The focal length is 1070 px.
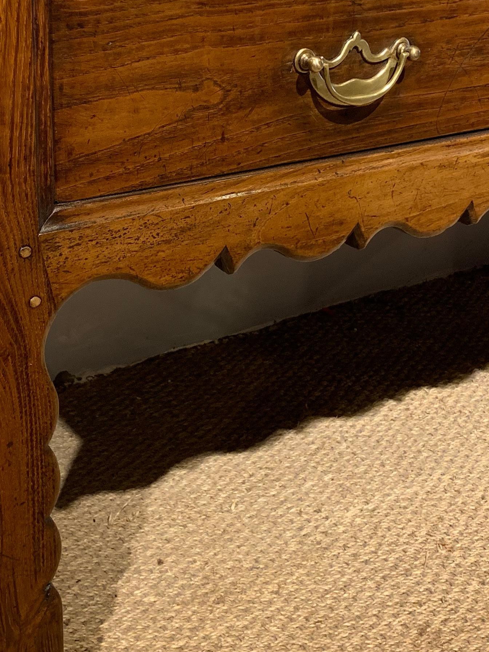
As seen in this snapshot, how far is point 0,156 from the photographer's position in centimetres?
63

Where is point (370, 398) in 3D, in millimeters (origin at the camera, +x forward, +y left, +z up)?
(1313, -150, -85)

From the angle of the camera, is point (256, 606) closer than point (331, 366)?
Yes

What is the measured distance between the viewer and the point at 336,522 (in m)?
1.10

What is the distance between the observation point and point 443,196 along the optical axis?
881 millimetres

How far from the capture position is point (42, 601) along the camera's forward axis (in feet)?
2.55

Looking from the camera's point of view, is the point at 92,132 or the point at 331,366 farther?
the point at 331,366

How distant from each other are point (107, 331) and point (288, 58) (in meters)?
0.65

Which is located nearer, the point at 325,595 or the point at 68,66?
the point at 68,66

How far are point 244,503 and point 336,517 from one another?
0.31 ft

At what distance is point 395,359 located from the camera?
140cm

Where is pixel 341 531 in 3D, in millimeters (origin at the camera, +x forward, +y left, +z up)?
(1085, -94, -198)

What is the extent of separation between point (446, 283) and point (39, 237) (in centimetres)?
106

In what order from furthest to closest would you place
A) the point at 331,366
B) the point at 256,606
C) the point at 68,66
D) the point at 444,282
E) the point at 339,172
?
the point at 444,282 > the point at 331,366 > the point at 256,606 > the point at 339,172 > the point at 68,66

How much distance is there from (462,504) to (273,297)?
440mm

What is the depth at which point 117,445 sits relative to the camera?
119 cm

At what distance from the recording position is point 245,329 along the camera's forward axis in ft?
4.79

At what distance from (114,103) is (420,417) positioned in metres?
0.71

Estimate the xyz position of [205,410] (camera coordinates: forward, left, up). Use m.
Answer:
(1.27, 0.05, -0.10)

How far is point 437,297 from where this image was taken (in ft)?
5.21

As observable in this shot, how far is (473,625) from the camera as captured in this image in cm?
98

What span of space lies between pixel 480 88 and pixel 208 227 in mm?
276

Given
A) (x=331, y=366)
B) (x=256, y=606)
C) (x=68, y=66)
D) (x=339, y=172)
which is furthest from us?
(x=331, y=366)
